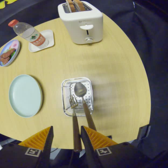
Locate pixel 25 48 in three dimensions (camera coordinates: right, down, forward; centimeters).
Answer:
(-29.8, -23.3, 35.1)

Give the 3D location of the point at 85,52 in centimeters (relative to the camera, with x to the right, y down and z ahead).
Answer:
(1.0, -13.9, 31.4)

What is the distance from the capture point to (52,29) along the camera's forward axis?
343mm

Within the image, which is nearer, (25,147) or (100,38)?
(25,147)

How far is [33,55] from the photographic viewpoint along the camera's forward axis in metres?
0.337

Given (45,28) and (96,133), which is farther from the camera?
(45,28)

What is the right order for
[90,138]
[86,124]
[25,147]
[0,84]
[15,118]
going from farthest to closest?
1. [0,84]
2. [15,118]
3. [86,124]
4. [90,138]
5. [25,147]

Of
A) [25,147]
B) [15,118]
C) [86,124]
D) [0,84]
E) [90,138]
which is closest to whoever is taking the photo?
[25,147]

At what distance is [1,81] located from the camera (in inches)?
13.51

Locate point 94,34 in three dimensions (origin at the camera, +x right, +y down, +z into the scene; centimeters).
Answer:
(4.3, -18.9, 24.4)

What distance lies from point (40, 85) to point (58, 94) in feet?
0.290

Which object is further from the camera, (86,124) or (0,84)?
(0,84)

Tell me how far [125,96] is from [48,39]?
0.421m

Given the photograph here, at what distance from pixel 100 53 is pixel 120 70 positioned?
4.02 inches

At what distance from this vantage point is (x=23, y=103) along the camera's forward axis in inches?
11.93

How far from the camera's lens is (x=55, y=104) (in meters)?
0.296

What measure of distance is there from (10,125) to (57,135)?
31.4 cm

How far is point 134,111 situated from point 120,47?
28.6 centimetres

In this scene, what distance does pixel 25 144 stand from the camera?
5.6cm

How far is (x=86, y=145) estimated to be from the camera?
0.080m

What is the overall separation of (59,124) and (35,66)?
11.51 inches

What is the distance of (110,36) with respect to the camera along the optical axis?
1.037ft

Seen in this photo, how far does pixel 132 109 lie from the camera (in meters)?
0.269
